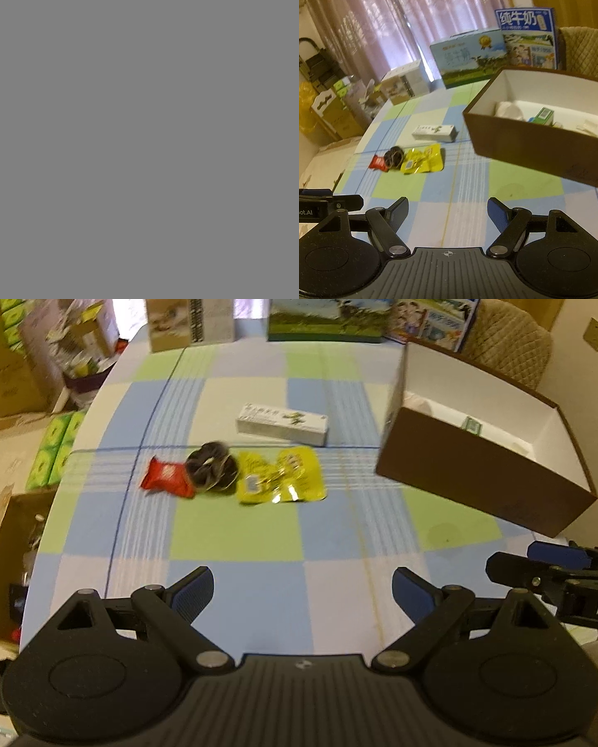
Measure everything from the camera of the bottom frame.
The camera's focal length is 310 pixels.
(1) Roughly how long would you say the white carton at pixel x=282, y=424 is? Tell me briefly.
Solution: Estimated 12.8 centimeters.
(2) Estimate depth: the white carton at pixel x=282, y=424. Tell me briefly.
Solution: It's roughly 42.1 centimeters from the lens.
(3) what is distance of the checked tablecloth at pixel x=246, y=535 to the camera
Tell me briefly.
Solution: About 34.3 centimeters from the camera.
